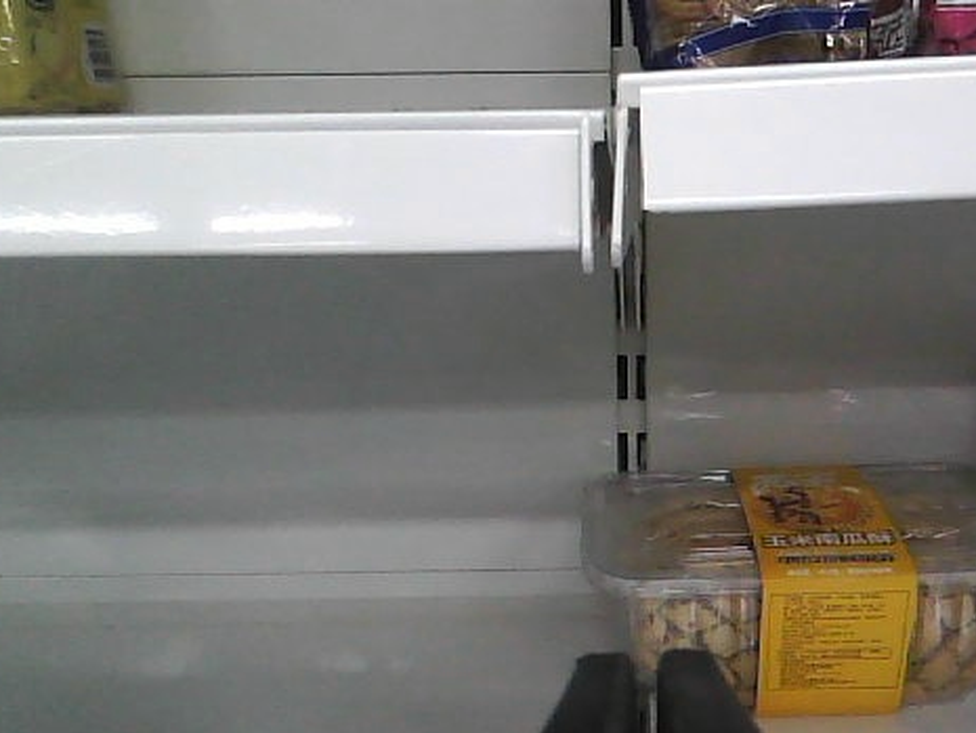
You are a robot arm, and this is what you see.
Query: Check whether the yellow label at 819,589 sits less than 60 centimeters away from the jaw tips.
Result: Yes.
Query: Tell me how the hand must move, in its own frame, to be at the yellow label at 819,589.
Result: 8.8 centimeters to the right, 15.5 centimeters down and 33.2 centimeters forward.
